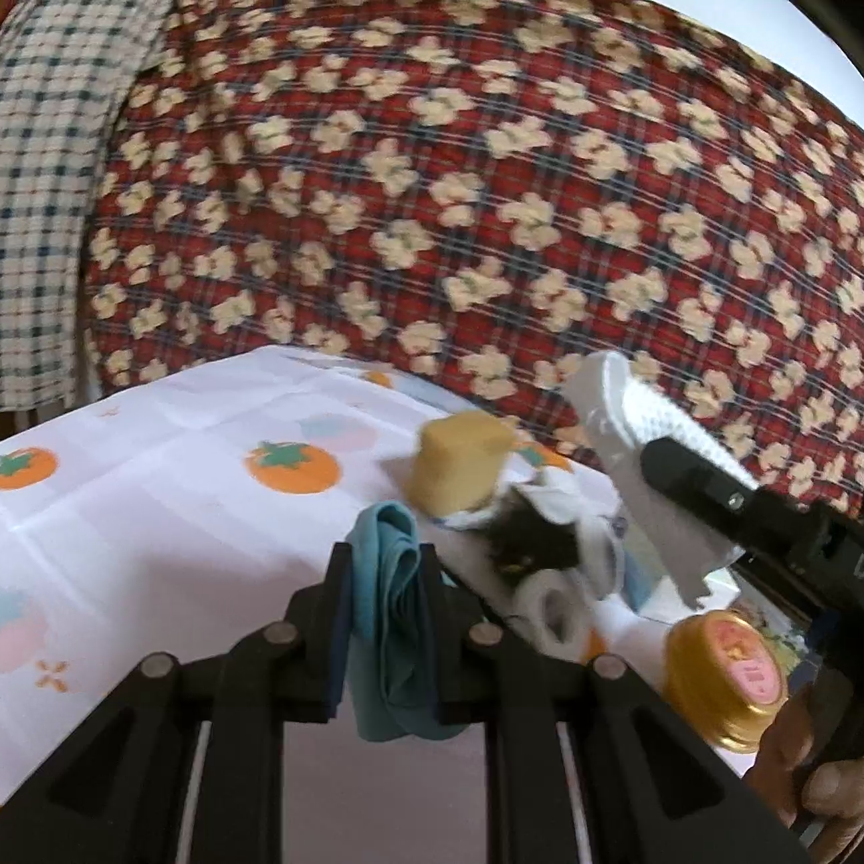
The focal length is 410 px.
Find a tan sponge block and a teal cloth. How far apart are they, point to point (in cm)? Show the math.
Tan sponge block: pixel (462, 451), depth ≈ 27.8 cm
Teal cloth: pixel (389, 688), depth ≈ 9.8 cm
Difference across the image ≈ 8.5 cm
Depth difference = 27.8 - 9.8 = 18.0 cm
Total distance = sqrt(difference across the image^2 + depth difference^2) = sqrt(8.5^2 + 18.0^2) = 19.9 cm
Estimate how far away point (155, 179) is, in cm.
54.2
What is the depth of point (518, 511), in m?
0.27
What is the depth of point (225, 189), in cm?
54.5
